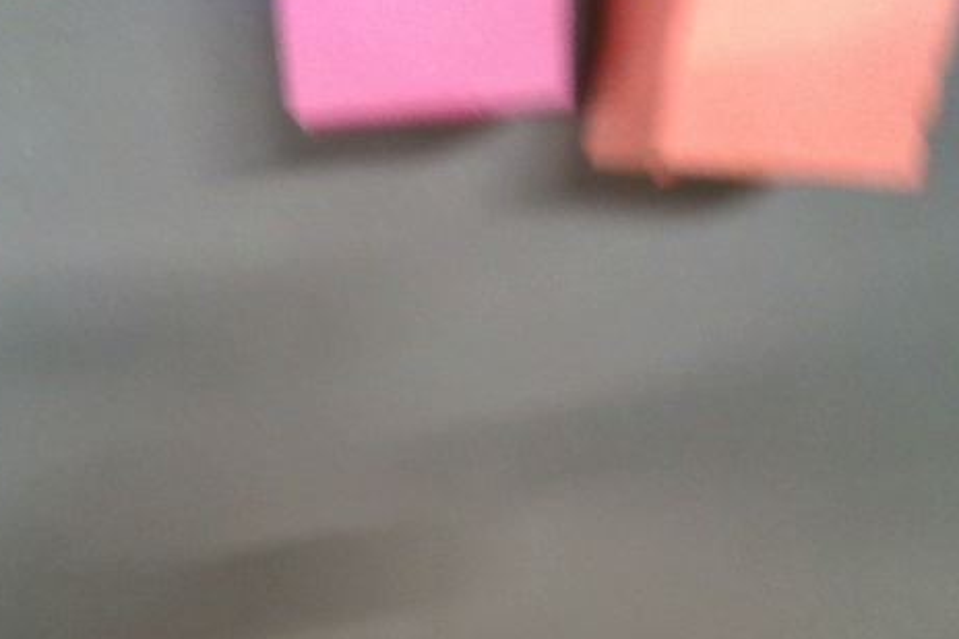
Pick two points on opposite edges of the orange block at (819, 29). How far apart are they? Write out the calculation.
True size ~ 8.1 cm
Endpoints: (605, 23), (956, 33)
Apparent size = sqrt((956 - 605)**2 + (33 - 23)**2) = 351 px
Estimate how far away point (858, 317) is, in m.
0.246
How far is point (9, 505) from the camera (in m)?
0.254
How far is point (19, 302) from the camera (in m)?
0.237
